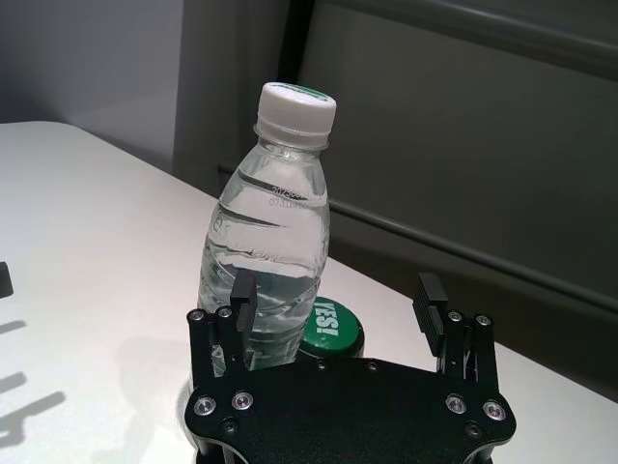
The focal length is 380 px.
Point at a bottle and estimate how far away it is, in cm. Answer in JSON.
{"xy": [268, 222], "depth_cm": 16.8}
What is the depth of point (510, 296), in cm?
92.1
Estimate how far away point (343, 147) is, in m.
0.91
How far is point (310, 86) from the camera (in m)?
0.89
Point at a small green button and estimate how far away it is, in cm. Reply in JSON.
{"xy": [331, 331], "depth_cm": 32.1}
